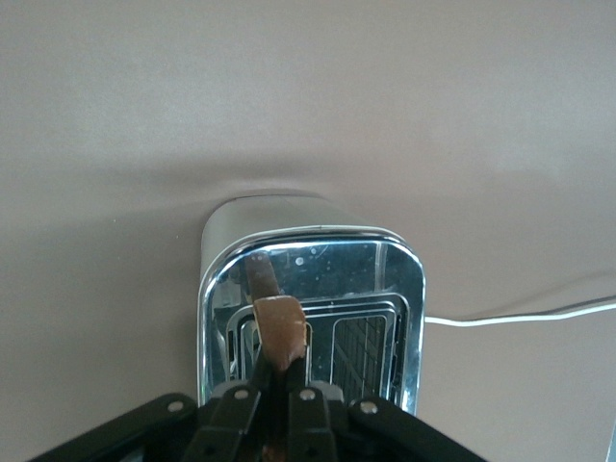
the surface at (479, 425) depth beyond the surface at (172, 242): 178mm
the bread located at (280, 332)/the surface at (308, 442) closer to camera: the surface at (308, 442)
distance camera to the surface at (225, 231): 280mm
